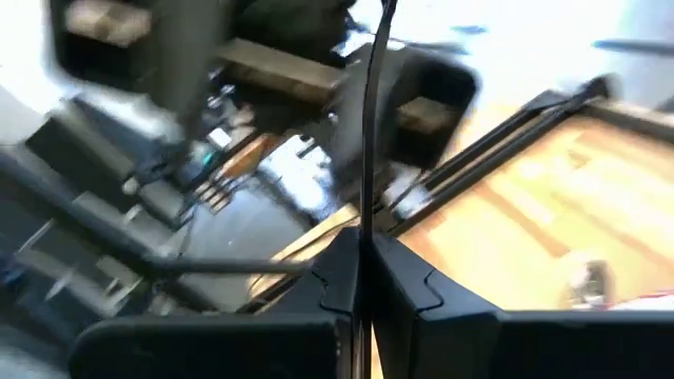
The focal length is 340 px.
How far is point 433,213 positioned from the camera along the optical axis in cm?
61.0

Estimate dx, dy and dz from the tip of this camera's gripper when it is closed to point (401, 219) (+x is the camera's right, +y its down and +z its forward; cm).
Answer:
(11.1, 4.1, 50.5)

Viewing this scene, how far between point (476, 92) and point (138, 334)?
0.169 meters

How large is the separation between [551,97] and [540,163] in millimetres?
149

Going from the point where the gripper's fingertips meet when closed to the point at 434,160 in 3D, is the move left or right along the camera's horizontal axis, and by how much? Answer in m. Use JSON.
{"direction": "right", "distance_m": 0.042}

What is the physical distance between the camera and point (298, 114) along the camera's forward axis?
0.546 ft

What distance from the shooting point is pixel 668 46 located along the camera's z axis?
1.665 meters

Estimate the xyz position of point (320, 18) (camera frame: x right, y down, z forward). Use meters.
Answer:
(-0.006, -0.075, 0.151)

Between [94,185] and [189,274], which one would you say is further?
[94,185]

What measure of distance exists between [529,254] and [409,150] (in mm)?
364

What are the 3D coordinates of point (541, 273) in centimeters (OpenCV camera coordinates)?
(25.8, 10.8, 42.0)

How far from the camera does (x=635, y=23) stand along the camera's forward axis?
194.7 cm

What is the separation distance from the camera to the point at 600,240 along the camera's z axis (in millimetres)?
404

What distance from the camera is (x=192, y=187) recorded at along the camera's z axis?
172.3 cm

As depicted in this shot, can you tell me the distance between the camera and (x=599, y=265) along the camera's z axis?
0.385 meters

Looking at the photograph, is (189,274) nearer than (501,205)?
No

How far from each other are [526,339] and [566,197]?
532 millimetres

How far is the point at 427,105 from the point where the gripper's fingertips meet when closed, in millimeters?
87

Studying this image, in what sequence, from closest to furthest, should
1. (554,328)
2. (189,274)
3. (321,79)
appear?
(554,328) → (321,79) → (189,274)

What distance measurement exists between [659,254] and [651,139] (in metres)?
0.185

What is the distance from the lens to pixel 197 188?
1726mm

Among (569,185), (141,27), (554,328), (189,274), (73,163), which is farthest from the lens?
(73,163)

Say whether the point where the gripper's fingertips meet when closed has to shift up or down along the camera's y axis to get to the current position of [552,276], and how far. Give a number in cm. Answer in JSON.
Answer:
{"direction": "down", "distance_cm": 9.0}

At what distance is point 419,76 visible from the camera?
0.152 meters

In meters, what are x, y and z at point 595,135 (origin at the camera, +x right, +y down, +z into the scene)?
(0.399, -0.078, 0.515)

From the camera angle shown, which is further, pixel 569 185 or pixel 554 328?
pixel 569 185

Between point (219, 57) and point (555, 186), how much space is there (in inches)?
20.20
